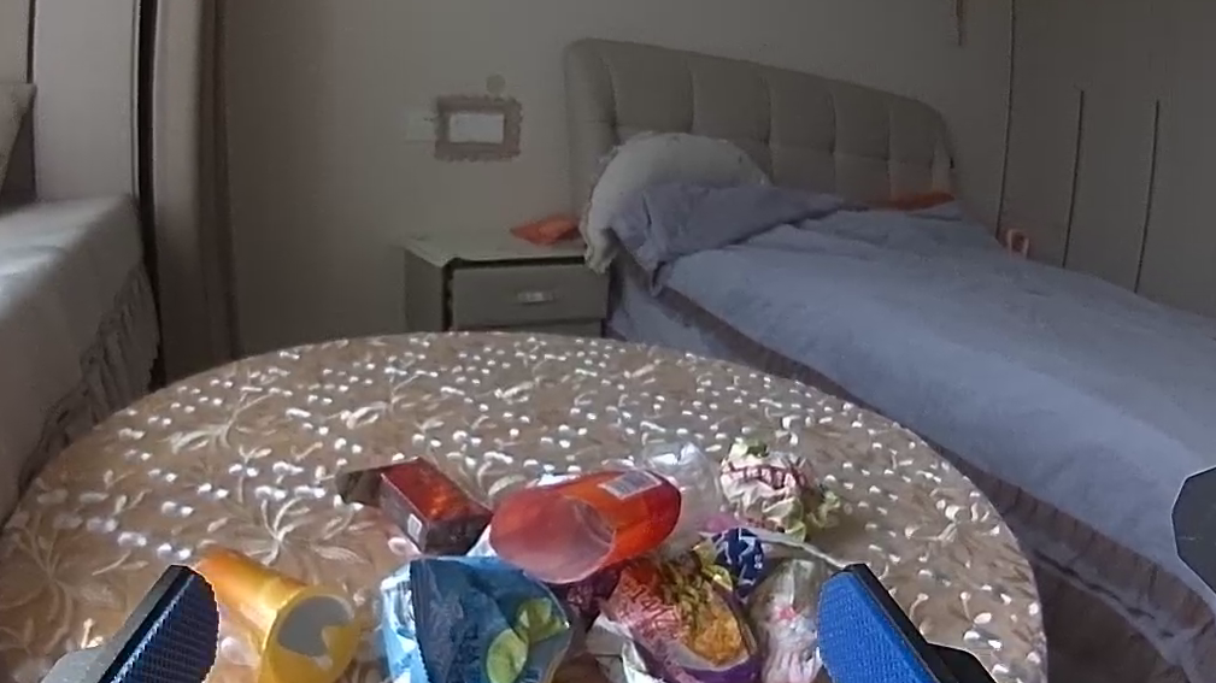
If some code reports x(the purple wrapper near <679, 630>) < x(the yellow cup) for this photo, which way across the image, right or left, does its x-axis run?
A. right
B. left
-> B. left
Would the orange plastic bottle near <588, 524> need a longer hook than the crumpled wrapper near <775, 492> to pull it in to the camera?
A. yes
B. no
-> B. no
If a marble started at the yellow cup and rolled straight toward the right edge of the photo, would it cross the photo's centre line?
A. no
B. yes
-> B. yes
